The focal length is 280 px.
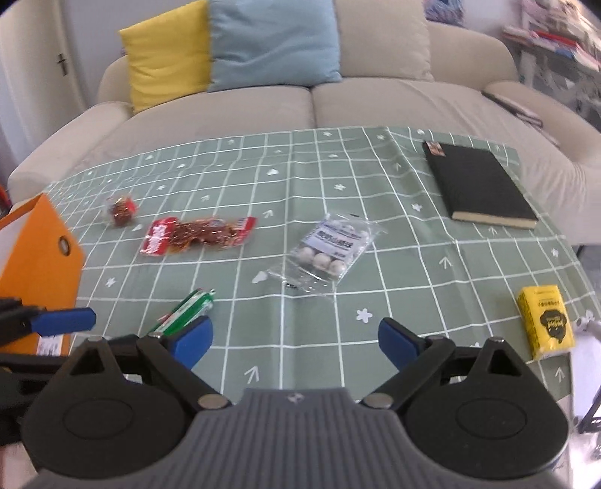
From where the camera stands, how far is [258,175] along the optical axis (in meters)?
0.412

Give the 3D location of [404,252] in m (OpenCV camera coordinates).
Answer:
(0.113, -0.001, 0.279)

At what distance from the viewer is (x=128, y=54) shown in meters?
0.757

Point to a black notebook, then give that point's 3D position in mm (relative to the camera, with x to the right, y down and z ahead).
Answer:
(477, 184), at (261, -99, 337)

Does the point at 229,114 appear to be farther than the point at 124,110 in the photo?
No

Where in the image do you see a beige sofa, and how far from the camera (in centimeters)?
[301, 94], 70.3 centimeters

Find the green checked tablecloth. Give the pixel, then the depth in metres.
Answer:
(301,188), 0.373 metres

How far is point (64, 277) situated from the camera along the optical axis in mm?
257

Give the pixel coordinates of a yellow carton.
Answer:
(547, 322)

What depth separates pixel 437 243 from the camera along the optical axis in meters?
0.282

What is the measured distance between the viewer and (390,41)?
728mm

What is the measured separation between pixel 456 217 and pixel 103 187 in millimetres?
618

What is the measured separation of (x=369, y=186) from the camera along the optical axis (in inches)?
14.42

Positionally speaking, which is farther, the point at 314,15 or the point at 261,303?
the point at 314,15

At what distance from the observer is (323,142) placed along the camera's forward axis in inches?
18.77

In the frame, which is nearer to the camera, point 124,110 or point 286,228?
point 286,228

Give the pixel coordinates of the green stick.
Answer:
(186, 310)

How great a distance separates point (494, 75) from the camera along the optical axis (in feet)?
2.672

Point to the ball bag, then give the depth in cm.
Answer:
(331, 250), 26.7 cm

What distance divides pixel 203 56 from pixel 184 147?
21.81 inches

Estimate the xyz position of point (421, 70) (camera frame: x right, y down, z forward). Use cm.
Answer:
(44.5, -64.9, 77.3)

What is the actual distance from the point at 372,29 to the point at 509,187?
0.771 m

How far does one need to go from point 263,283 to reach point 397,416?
22.4 centimetres
